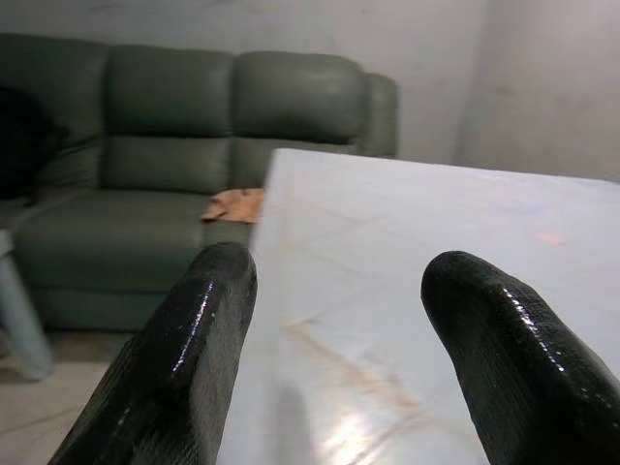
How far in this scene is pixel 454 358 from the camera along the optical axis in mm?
90

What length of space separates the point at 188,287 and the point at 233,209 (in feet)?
3.740

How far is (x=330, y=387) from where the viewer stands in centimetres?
25.6

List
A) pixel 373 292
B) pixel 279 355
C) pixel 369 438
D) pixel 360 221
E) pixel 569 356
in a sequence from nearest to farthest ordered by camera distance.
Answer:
pixel 569 356
pixel 369 438
pixel 279 355
pixel 373 292
pixel 360 221

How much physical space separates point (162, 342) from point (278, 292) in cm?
29.5

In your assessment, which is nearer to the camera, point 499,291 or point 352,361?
point 499,291

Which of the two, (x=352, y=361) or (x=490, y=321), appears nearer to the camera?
(x=490, y=321)

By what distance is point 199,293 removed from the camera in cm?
7.3

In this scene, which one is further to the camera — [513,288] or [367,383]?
[367,383]

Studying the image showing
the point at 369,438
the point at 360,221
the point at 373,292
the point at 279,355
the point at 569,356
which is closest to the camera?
the point at 569,356

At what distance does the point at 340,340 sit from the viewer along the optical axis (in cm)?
30.0

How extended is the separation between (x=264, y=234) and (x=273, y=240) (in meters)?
0.017

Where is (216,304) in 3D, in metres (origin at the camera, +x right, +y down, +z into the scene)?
(-0.017, 0.013, 0.070)

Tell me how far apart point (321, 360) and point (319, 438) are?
6.2 cm

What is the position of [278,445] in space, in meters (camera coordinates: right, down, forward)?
(-0.019, 0.116, 0.216)

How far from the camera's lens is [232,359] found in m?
0.082

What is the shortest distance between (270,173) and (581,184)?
708mm

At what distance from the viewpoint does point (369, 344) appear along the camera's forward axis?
299 millimetres

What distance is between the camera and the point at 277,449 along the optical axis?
0.699 ft

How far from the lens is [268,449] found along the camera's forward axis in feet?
0.697

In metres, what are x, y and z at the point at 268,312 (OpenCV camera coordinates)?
(-0.036, 0.066, 0.326)

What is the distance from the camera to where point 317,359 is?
27.9 cm

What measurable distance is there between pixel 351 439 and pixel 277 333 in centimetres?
10.1
